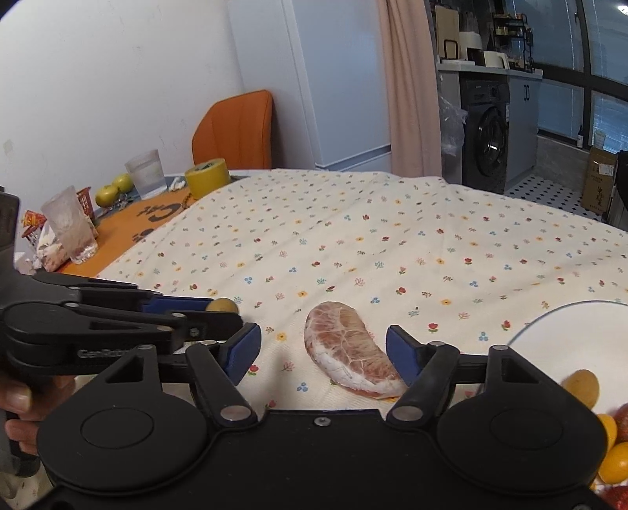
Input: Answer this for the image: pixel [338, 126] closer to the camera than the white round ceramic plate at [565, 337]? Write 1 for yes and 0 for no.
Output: 0
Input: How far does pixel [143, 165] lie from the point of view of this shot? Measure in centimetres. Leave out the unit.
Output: 54.3
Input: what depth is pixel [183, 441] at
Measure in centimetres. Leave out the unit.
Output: 4.3
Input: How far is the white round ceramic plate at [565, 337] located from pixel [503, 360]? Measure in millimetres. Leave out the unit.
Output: 97
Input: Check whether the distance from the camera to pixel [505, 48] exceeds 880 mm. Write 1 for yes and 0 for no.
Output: 1
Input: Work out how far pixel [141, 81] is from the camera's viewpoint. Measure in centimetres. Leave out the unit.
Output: 89.3
